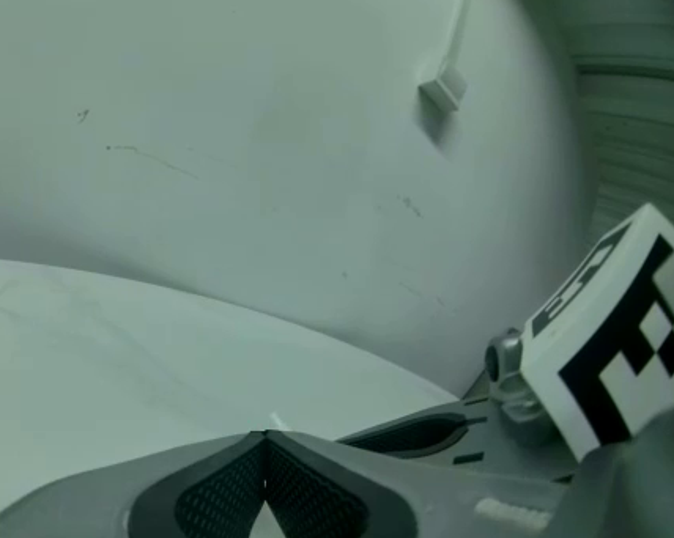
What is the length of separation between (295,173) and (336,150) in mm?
86

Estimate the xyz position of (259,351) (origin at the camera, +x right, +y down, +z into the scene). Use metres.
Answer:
(-0.097, 0.105, 0.278)

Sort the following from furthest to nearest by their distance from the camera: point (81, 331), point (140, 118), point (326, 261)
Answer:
point (326, 261) > point (140, 118) > point (81, 331)

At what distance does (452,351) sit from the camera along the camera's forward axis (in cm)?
81.7

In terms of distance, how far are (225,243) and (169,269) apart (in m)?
0.100

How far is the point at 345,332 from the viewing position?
52.4 centimetres

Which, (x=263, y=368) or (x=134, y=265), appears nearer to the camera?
(x=263, y=368)

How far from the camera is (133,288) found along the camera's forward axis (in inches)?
9.49

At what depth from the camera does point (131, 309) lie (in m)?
0.203

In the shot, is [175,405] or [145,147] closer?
[175,405]

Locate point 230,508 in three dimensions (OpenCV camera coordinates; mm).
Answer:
(-32, 84, 51)

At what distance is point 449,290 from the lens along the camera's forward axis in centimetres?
68.5

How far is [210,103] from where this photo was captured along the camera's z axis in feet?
0.940

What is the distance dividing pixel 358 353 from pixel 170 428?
1.327 feet

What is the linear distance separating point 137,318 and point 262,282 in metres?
0.220

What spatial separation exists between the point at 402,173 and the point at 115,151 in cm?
49.3

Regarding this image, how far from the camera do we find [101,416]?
8.4 centimetres

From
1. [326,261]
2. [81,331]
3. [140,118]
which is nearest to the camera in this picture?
[81,331]

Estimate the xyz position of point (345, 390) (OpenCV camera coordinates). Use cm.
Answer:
(1.8, 16.4, 30.1)

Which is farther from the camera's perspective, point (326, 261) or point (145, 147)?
point (326, 261)

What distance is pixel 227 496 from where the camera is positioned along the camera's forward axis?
0.052m

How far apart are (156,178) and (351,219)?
33.2 cm

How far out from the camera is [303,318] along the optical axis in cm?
45.7
